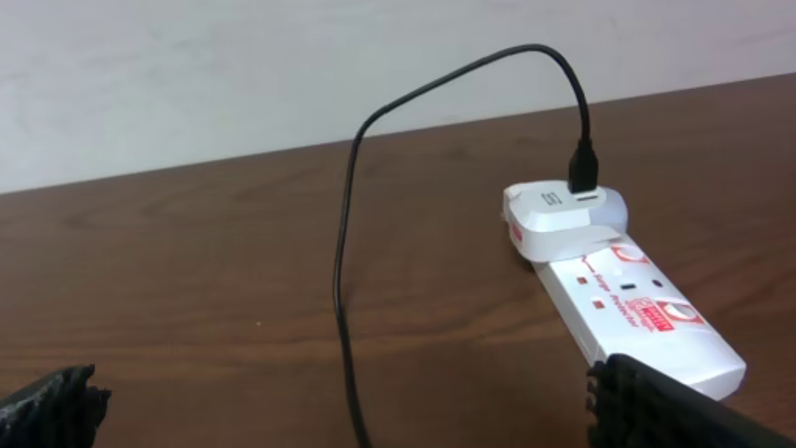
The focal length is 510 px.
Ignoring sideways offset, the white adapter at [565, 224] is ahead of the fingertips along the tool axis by 0.22 m.
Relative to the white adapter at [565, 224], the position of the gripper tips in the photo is lower.
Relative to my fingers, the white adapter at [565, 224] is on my right.
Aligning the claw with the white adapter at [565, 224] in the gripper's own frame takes 0.15 m right and 0.06 m down.
